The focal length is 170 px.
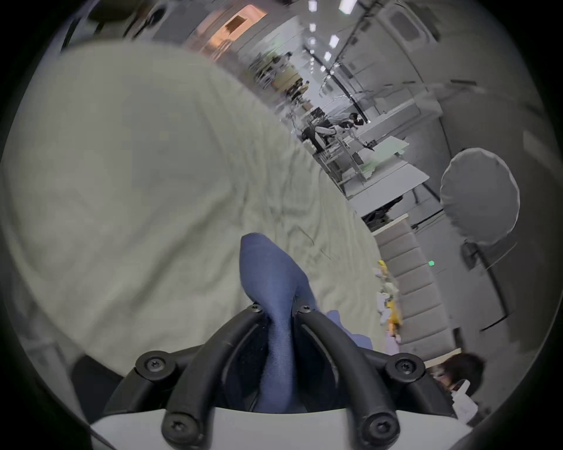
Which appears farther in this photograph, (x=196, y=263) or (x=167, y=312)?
(x=196, y=263)

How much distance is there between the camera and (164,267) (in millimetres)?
151

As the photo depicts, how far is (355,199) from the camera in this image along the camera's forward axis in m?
3.447

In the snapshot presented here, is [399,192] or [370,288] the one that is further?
[399,192]

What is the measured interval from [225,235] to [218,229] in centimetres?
1.5

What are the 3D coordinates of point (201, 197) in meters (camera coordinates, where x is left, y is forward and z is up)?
(0.120, 0.229, 0.042)

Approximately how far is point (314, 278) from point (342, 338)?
30.9cm

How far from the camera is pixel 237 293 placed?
0.206m

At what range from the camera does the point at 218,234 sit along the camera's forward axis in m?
0.227

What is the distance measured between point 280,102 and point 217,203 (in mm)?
5773

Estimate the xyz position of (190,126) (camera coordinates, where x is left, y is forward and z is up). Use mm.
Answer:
(186, 270, 204)

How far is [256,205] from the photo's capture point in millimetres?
318

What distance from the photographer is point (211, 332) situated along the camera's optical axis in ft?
0.509

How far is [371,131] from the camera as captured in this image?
14.859ft

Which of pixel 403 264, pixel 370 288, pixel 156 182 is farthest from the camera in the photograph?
pixel 403 264

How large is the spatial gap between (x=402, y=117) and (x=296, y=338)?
6806mm

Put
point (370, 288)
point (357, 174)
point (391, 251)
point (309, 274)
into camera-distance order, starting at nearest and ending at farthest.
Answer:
point (309, 274) < point (370, 288) < point (391, 251) < point (357, 174)

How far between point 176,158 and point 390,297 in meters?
1.136

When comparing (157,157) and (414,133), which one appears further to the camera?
(414,133)

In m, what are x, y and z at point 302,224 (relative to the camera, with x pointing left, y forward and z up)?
(-0.053, 0.428, 0.003)

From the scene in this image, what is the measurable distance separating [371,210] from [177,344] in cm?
321.8

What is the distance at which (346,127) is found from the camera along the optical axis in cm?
337.8

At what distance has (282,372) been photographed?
7.0cm
